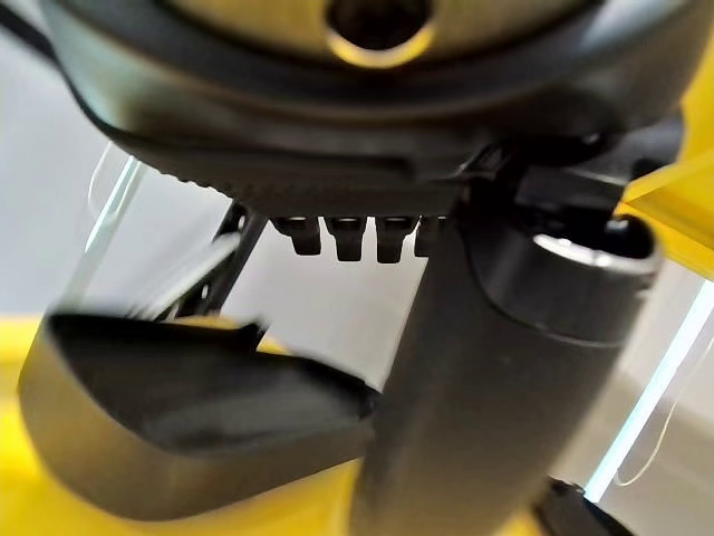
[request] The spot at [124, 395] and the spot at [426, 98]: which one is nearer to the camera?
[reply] spot at [426, 98]
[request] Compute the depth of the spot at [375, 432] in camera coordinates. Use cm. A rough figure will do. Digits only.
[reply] 9
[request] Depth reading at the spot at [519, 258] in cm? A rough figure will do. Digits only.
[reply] 5
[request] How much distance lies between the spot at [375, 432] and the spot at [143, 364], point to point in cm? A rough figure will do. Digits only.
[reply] 6
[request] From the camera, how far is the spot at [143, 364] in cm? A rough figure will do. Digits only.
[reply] 8
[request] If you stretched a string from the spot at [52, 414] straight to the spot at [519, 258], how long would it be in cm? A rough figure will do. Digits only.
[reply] 9
